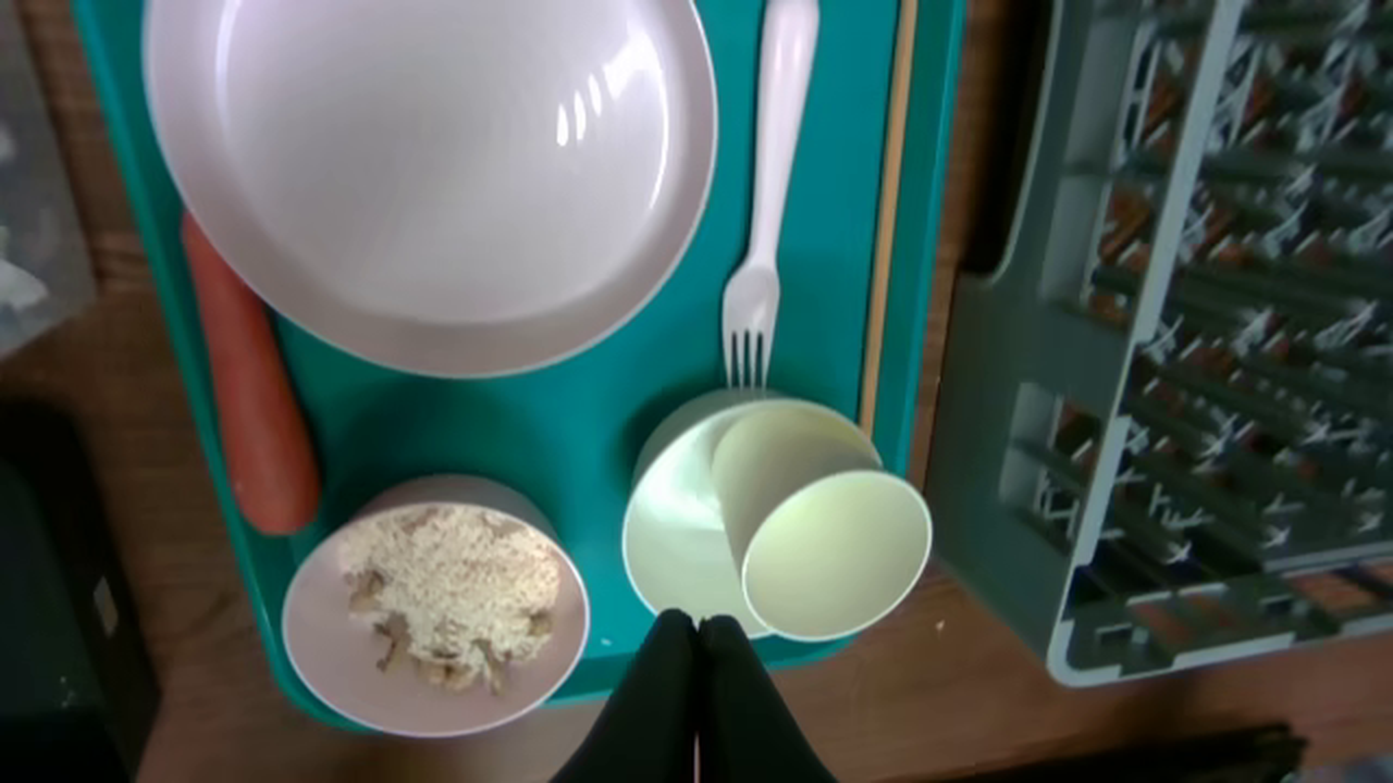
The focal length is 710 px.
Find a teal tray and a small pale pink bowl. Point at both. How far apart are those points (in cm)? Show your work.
Teal tray: at (399, 425), depth ≈ 30.1 cm
Small pale pink bowl: at (336, 649), depth ≈ 30.1 cm
Offset across the image ≈ 10.0 cm
Depth offset = 30.1 − 30.1 = 0.0 cm
Distance = √(offset across the image² + depth offset²) = √(10.0² + 0.0²) = 10.0 cm
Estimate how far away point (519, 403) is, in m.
0.31
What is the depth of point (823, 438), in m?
0.28
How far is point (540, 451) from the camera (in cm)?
32.0
